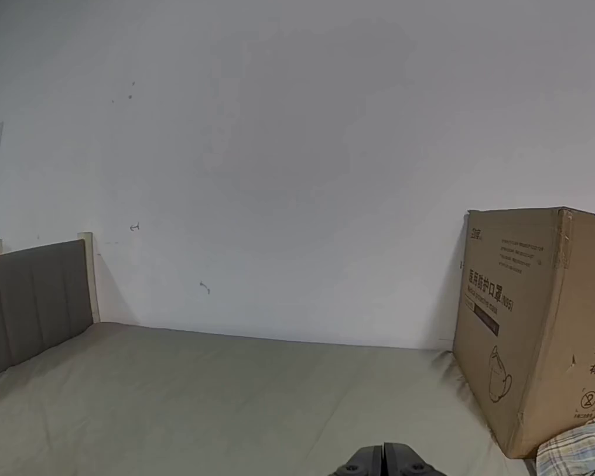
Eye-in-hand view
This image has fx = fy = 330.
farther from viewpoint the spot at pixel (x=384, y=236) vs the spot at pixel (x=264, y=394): The spot at pixel (x=384, y=236)
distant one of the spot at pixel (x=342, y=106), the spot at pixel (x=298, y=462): The spot at pixel (x=342, y=106)
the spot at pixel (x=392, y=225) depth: 106.9 centimeters
